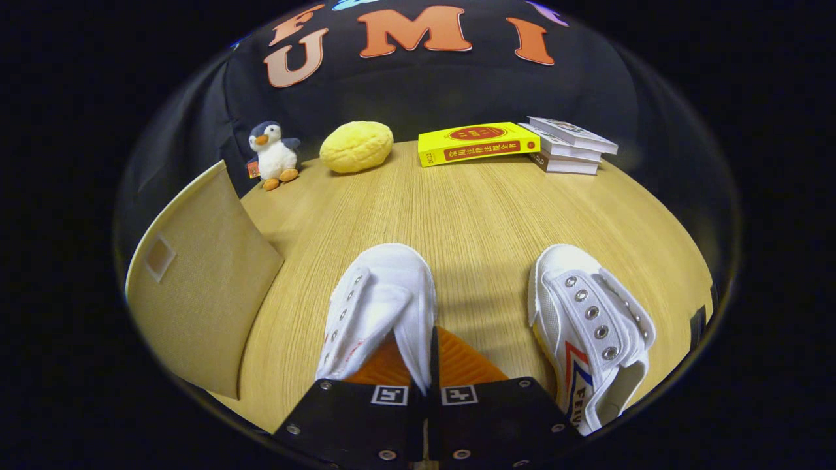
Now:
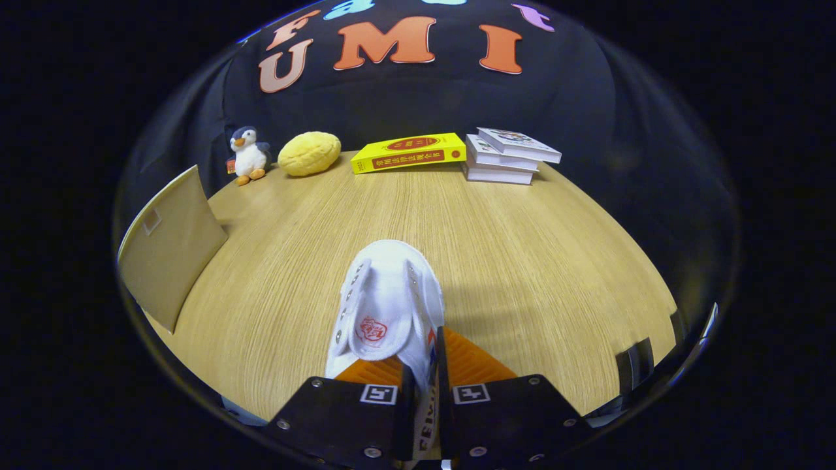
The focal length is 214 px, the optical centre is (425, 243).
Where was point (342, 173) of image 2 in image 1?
[405, 167]
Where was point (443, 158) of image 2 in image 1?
[519, 149]
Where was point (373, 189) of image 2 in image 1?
[461, 183]
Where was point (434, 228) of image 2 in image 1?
[554, 224]
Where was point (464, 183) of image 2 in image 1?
[545, 175]
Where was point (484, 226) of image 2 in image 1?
[590, 220]
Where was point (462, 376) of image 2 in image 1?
on the gripper
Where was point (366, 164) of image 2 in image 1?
[437, 155]
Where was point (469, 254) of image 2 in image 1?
[595, 248]
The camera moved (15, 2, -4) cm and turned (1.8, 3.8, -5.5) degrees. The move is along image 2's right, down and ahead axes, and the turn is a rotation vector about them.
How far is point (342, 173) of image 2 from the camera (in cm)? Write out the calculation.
Match in image 1: (405, 167)
Lens distortion: too large to triangulate
Estimated depth ≈ 46.4 cm
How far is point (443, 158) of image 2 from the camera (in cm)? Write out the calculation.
Match in image 1: (519, 149)
Lens distortion: too large to triangulate
Estimated depth ≈ 43.4 cm
